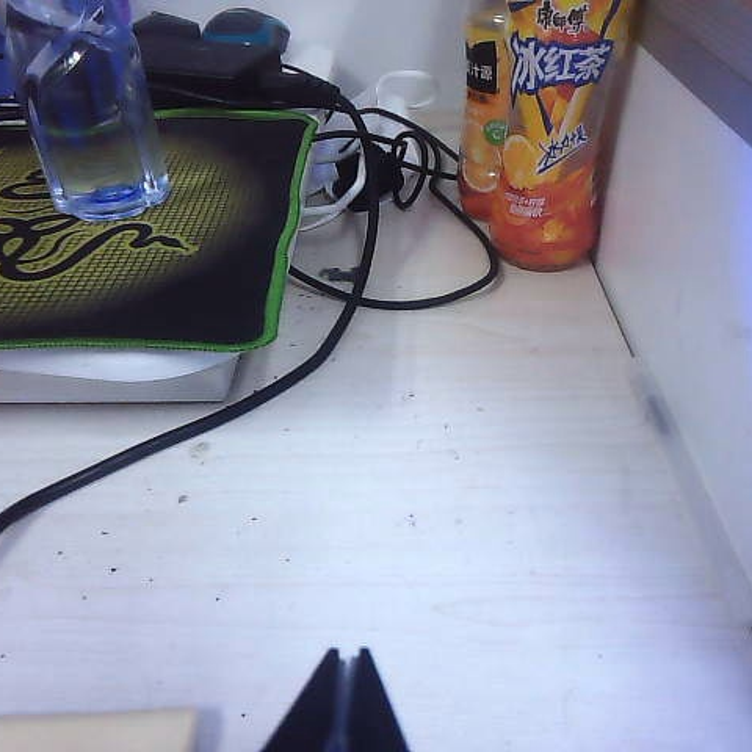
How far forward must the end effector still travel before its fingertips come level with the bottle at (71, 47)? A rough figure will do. ~0.27 meters
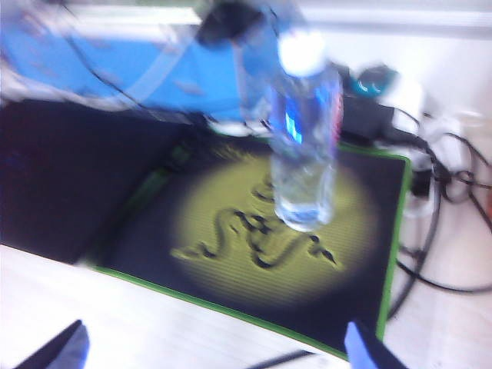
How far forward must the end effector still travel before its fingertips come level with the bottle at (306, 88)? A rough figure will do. ~0.20 meters
